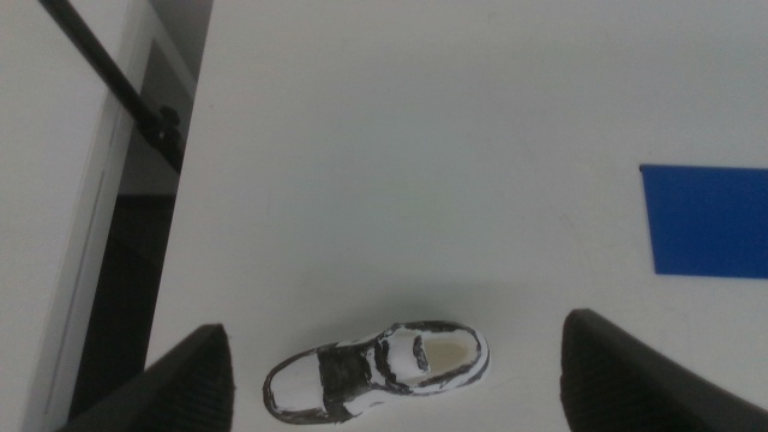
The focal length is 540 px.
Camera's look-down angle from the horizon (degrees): 65
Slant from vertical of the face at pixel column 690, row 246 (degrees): 89
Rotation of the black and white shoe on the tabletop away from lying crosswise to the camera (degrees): 13
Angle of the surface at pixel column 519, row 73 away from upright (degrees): 90
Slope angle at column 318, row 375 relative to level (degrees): 18
